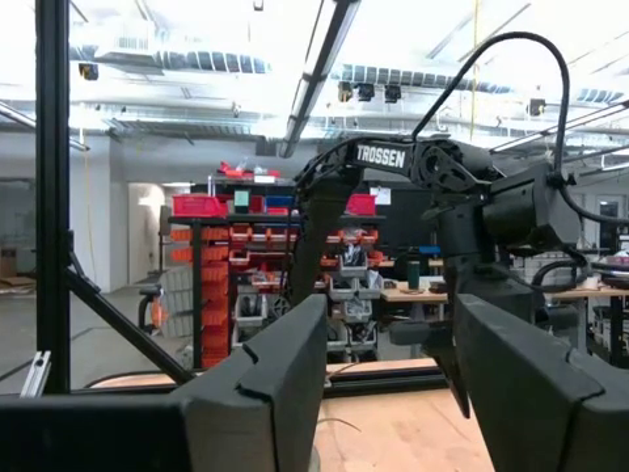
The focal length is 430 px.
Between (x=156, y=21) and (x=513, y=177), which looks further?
(x=156, y=21)

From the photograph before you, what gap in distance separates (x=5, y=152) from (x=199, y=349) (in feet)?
14.87

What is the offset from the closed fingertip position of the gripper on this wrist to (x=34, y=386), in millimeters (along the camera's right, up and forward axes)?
(-429, -202, 545)

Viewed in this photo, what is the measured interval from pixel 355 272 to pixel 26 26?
3.61 m

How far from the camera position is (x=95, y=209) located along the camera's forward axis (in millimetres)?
5462

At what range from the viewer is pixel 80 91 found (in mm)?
4529

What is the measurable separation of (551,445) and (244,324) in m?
2.98

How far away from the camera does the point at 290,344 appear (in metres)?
0.08

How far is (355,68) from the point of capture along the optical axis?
4.06 metres

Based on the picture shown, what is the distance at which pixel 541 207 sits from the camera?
35.4cm

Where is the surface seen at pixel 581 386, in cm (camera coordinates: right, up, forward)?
(3.8, -2.2, 5.8)

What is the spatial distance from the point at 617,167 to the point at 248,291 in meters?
4.91

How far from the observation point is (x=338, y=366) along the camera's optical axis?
3.025ft

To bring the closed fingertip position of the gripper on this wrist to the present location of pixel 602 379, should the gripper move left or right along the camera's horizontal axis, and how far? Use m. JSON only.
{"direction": "right", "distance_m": 0.024}

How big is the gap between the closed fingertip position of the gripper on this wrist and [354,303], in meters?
2.61

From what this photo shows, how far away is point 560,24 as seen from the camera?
11.860 feet

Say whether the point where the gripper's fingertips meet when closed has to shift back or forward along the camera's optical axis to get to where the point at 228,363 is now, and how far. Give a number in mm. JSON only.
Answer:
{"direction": "back", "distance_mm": 40}

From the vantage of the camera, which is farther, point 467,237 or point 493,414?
point 467,237

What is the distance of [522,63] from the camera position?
4175 millimetres

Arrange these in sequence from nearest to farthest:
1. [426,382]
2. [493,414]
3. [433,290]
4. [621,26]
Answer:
[493,414] → [426,382] → [433,290] → [621,26]

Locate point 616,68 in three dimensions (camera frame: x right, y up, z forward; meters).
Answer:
(3.158, 1.750, 4.178)

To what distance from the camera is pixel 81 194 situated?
5.45 m

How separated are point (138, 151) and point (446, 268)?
18.659ft

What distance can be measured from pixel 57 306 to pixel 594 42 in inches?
189.48

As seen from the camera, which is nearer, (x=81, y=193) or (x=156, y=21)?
(x=156, y=21)

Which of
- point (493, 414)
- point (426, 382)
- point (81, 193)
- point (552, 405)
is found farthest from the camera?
point (81, 193)

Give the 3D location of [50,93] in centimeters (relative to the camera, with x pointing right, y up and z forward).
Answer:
(-41.1, 22.2, 69.4)
